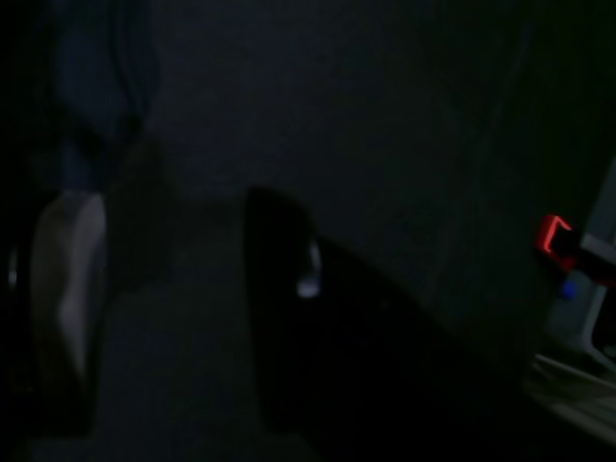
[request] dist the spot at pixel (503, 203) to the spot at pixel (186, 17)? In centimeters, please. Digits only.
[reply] 28.0
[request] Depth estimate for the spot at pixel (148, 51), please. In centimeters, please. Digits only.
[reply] 25.0
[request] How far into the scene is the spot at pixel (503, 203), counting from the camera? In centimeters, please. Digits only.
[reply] 45.0
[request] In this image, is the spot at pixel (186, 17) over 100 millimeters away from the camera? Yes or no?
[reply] Yes
